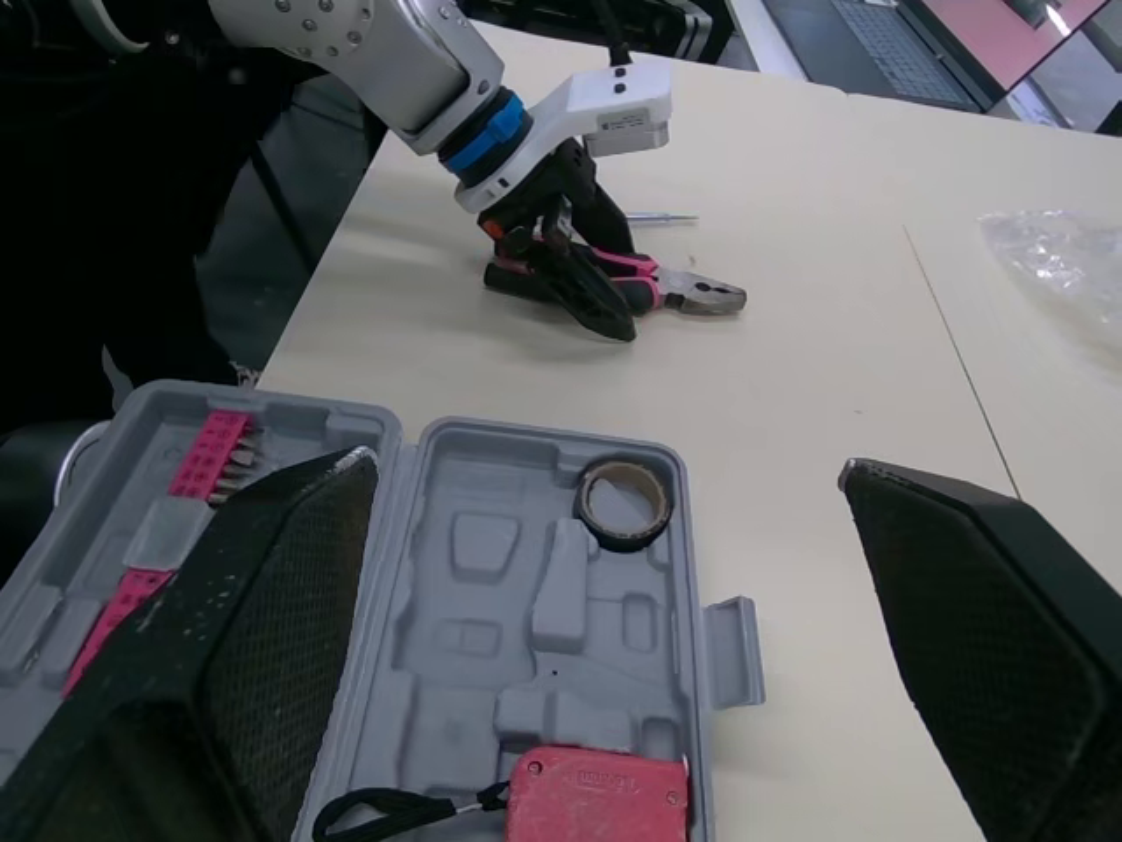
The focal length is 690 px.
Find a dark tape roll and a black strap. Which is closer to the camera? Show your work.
Dark tape roll: pixel (621, 472), depth ≈ 30.6 cm
Black strap: pixel (407, 811), depth ≈ 20.8 cm
Comparison: 20.8 < 30.6
Closer to the camera: black strap
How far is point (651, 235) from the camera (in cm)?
45.0
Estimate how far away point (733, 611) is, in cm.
25.3
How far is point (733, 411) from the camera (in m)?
0.358
